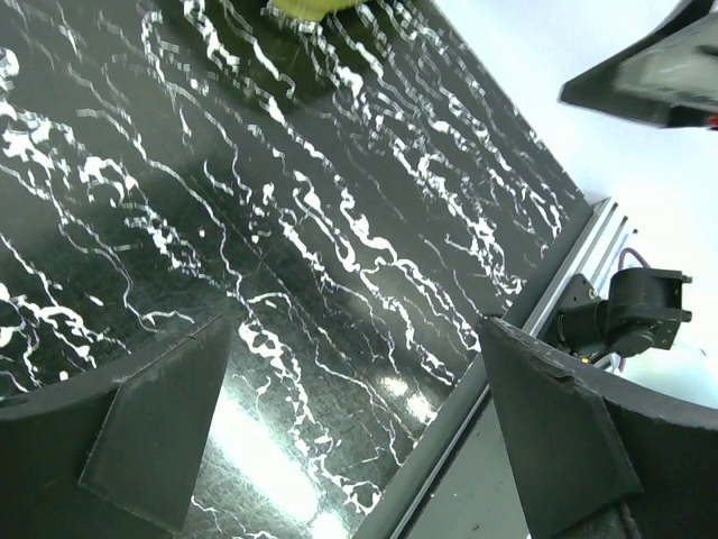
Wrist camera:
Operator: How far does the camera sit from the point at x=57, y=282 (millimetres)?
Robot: 331 mm or so.
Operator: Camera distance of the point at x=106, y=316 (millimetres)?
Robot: It's about 339 mm away.
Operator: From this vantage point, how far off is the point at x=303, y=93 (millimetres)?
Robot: That's 502 mm.
